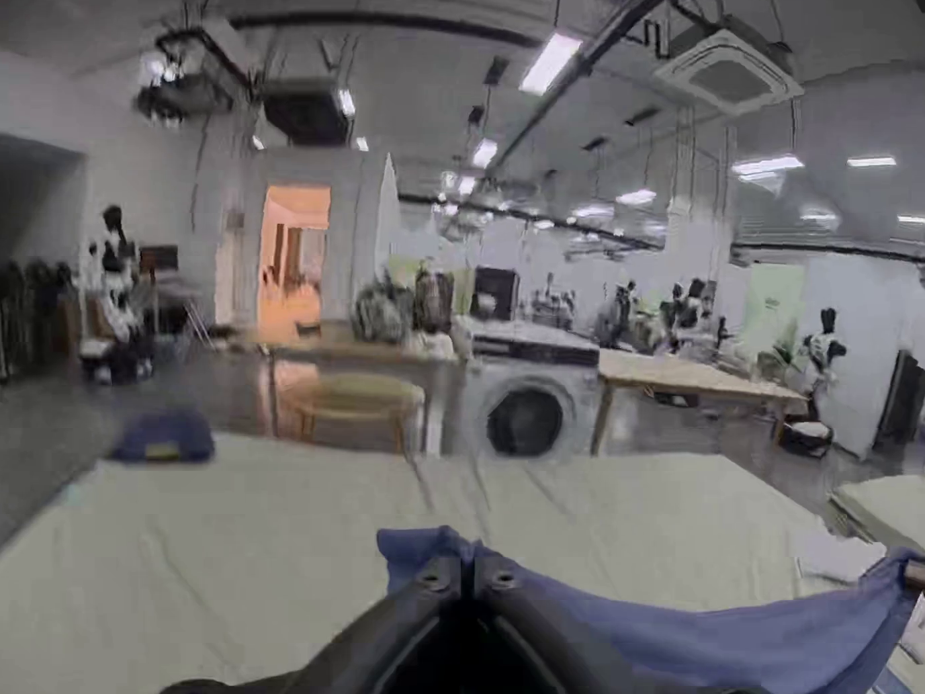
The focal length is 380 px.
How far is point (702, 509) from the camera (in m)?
0.89
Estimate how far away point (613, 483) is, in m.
1.03
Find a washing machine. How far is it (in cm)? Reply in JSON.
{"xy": [529, 394], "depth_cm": 160.7}
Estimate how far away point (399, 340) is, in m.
1.69
